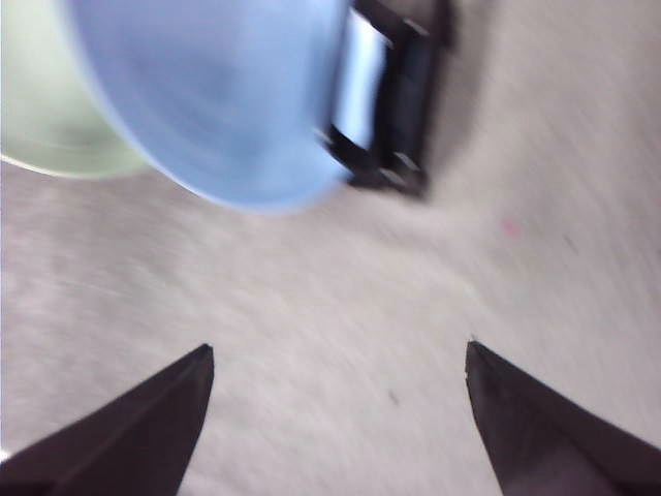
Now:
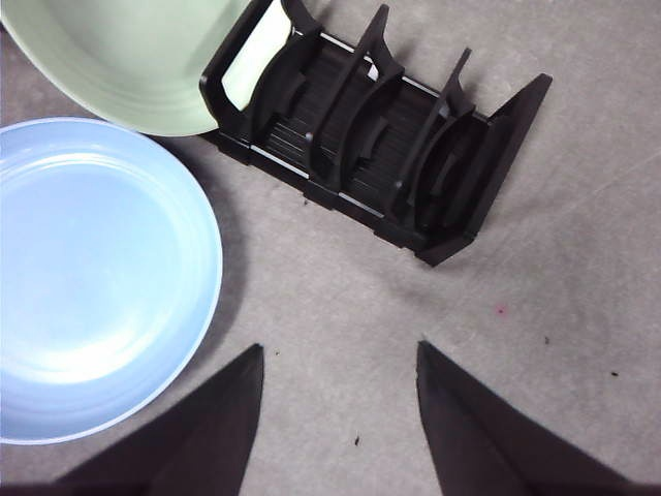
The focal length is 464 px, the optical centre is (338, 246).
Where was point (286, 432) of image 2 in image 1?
[322, 397]
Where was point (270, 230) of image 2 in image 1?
[259, 219]
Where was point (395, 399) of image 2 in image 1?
[415, 344]
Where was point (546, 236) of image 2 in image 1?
[540, 127]
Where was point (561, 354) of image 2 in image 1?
[589, 252]
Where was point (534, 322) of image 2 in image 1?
[548, 226]
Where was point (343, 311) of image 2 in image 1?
[344, 273]
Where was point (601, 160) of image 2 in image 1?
[587, 17]
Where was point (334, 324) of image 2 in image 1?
[339, 288]
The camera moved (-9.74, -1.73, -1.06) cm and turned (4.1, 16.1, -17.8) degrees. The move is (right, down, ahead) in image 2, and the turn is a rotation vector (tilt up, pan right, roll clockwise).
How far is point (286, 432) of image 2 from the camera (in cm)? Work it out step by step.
Match in image 1: (322, 397)
Lens distortion: small
With the camera's turn undone = (322, 397) rotated by (-4.1, -16.1, 17.8) degrees = (130, 411)
Parallax in x = 130 - 286 = -156 px
Pixels from centre = 130 - 338 = -208 px
Depth = (focal length * move right - pixels from centre * move ahead) / parallax = (464 * (-9.74) - (-208) * (-1.06)) / (-156) = (-4519.36 - 220.48) / (-156) = -4739.84 / (-156) = 30.4 cm
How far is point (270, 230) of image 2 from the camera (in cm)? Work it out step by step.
Match in image 1: (259, 219)
Lens distortion: small
With the camera's turn undone = (259, 219) rotated by (-4.1, -16.1, 17.8) degrees = (125, 205)
Parallax in x = 125 - 270 = -145 px
Pixels from centre = 125 - 338 = -213 px
Depth = (focal length * move right - pixels from centre * move ahead) / parallax = (464 * (-9.74) - (-213) * (-1.06)) / (-145) = (-4519.36 - 225.78) / (-145) = -4745.14 / (-145) = 32.7 cm
